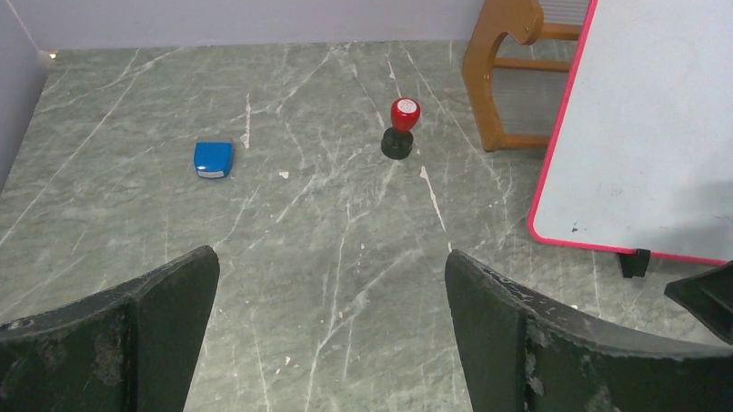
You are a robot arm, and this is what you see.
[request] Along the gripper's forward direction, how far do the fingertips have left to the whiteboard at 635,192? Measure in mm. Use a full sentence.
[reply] The axial distance from the jaws to the whiteboard at 635,192 is 195 millimetres.
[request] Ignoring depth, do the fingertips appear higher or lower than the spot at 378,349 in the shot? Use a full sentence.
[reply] The fingertips are higher in the shot.
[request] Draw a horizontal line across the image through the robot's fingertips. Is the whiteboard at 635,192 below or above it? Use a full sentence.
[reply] The whiteboard at 635,192 appears above the robot's fingertips in the image.
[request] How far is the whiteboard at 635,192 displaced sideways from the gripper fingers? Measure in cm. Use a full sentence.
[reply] The lateral shift required before the jaws line up with the whiteboard at 635,192 is 31.0 centimetres to the right.
